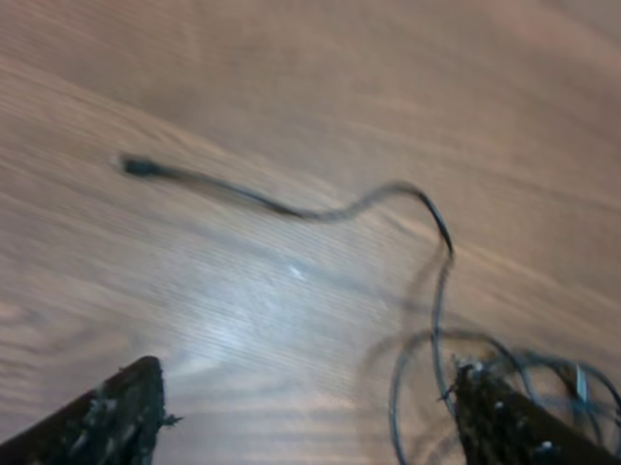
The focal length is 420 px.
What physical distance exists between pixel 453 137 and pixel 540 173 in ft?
0.365

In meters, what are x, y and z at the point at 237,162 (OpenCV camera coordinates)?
(-0.059, -0.057, 0.342)

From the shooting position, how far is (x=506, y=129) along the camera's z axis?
450mm

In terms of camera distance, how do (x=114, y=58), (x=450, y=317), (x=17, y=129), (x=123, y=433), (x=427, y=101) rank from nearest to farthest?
1. (x=123, y=433)
2. (x=17, y=129)
3. (x=114, y=58)
4. (x=450, y=317)
5. (x=427, y=101)

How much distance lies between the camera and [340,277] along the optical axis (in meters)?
0.344

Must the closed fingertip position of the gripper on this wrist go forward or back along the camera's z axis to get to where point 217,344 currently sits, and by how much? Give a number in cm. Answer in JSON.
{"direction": "forward", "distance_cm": 20.6}

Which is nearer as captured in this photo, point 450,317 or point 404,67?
point 450,317

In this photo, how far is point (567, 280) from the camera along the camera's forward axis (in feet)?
1.384

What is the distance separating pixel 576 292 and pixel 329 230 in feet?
0.894

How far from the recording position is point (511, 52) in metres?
0.486

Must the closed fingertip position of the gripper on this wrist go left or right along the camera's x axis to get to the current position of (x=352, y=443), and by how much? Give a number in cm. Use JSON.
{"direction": "right", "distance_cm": 3.1}

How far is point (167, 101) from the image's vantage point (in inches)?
13.28

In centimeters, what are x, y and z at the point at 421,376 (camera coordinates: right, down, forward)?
(9.1, 11.9, 34.5)

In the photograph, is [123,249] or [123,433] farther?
[123,249]

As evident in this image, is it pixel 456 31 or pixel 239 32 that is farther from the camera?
pixel 456 31

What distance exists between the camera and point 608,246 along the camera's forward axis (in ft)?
1.493

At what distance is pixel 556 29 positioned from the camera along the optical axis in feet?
1.728

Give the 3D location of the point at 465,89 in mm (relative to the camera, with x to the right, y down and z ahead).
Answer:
(166, -153, 447)

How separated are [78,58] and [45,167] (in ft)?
0.304

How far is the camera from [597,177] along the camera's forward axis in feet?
1.568

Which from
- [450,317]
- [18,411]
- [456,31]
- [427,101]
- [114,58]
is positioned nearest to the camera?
[18,411]

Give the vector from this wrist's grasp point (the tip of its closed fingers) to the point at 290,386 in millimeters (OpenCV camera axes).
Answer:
(-15, 80, 214)

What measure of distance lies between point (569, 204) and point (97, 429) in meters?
0.502

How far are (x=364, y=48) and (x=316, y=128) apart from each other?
0.111 m

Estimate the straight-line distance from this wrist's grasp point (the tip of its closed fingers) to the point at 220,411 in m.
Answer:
0.224

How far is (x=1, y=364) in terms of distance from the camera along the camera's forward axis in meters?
0.259

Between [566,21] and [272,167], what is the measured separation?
46.5 centimetres
